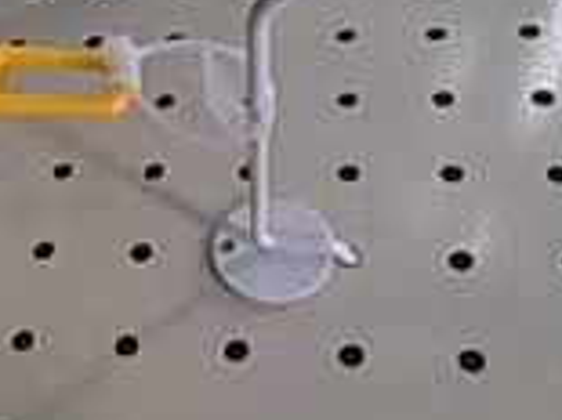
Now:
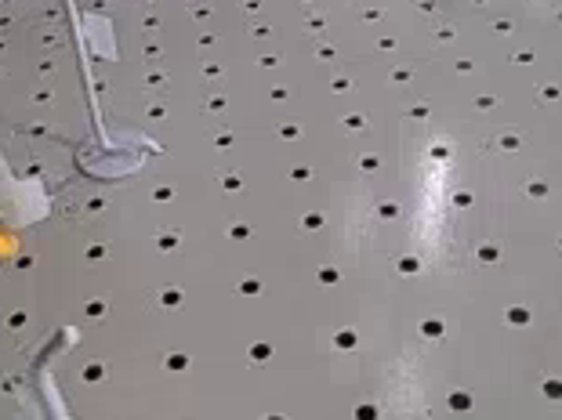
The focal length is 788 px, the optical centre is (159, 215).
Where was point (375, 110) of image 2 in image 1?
out of view
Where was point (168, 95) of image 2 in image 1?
out of view
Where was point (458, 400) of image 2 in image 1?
out of view
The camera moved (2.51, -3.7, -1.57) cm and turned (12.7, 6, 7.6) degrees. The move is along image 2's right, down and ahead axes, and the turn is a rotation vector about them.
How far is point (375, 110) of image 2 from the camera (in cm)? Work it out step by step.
Same point in image 1: out of view, so can't triangulate
Depth by eye ≈ 35.0 cm
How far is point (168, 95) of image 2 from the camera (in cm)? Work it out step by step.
Same point in image 1: out of view, so can't triangulate
Depth by eye ≈ 38.2 cm
